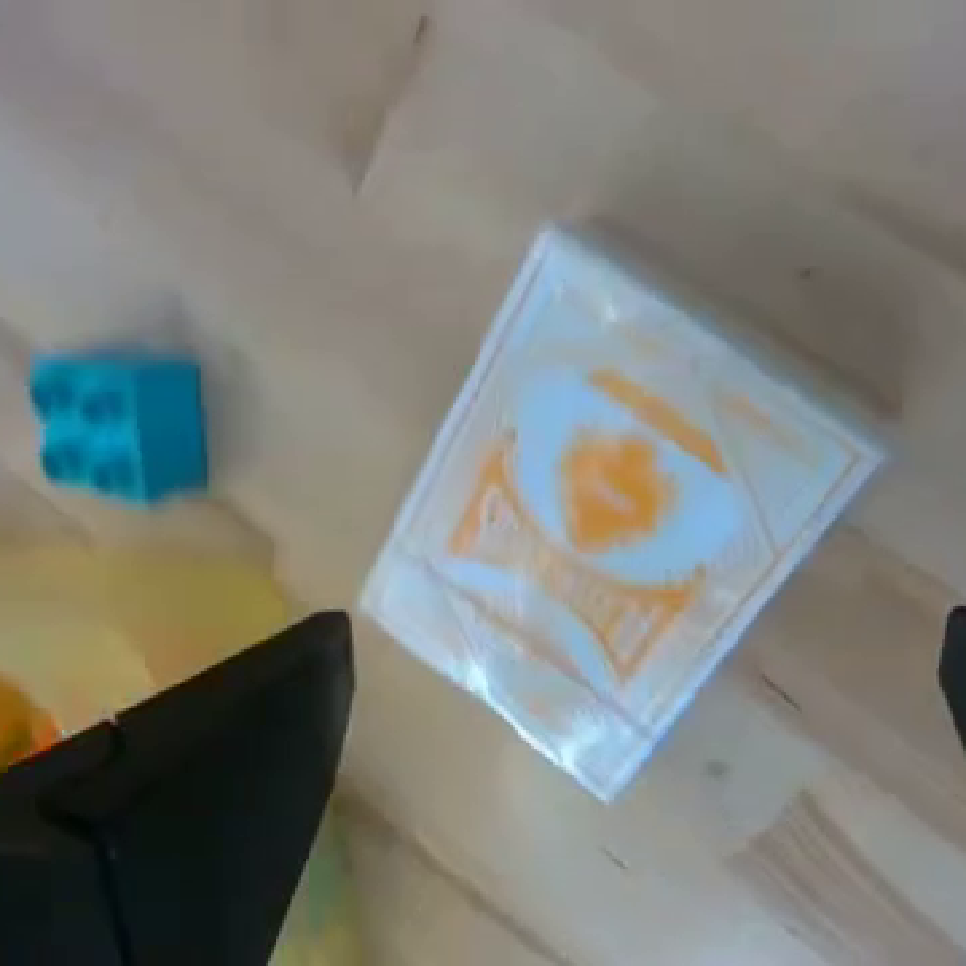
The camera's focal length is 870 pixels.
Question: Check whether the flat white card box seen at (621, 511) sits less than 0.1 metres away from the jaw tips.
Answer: Yes

